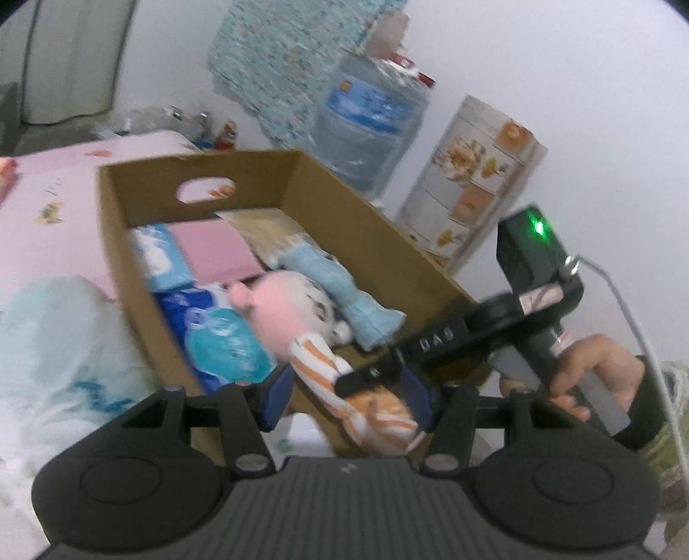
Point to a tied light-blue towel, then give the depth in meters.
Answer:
(340, 289), 0.352 meters

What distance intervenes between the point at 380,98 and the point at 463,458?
814mm

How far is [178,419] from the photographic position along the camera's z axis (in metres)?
0.073

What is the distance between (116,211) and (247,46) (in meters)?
1.635

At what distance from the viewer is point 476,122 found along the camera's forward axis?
0.587 metres

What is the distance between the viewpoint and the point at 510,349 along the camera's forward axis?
20.6 cm

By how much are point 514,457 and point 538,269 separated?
0.542ft

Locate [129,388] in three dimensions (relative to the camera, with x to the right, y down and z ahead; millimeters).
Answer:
(-132, 57, 154)

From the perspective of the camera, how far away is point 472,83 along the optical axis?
687mm

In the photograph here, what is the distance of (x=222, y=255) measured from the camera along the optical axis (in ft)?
1.165

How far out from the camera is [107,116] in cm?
144.9

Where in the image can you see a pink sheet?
[43, 207]

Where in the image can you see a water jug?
(366, 116)

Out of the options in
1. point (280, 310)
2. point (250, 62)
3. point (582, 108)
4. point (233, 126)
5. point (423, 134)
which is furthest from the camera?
point (233, 126)

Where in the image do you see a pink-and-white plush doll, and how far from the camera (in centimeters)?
[280,310], 28.4 centimeters

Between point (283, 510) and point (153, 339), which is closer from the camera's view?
point (283, 510)

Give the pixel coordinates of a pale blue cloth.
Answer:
[56,345]

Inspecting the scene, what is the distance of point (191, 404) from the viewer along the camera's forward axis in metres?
0.088

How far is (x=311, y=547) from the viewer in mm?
38

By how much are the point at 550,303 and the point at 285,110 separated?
1.356 metres

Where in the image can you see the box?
(198,164)

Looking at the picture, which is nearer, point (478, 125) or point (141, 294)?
point (141, 294)

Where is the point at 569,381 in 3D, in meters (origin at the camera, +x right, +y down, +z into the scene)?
(0.145, 0.058, 0.170)
